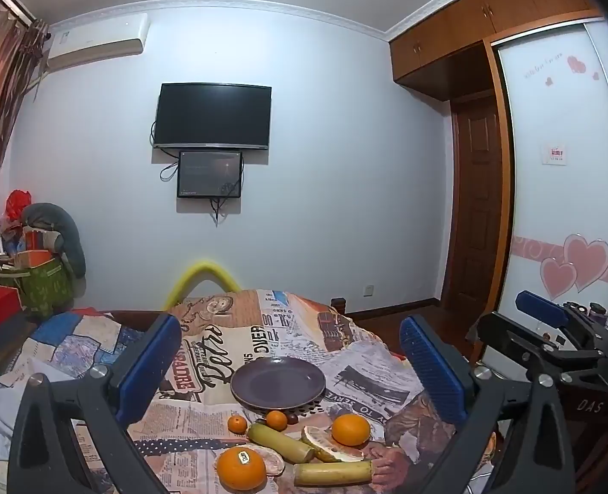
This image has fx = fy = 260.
<question>What is the depth value of pixel (327, 171) in m? No need to be exact.</question>
<answer>1.8 metres</answer>
<question>If I'm looking through this camera, how far away is pixel (401, 400) in m? No need to be exact.</question>
<answer>0.5 metres</answer>
<question>Distance of pixel (414, 273) relative to pixel (327, 171) in m? No need to be exact.</question>
<answer>1.2 metres</answer>
<question>camera distance: pixel (414, 273) less than pixel (75, 139)?</question>
<answer>no</answer>
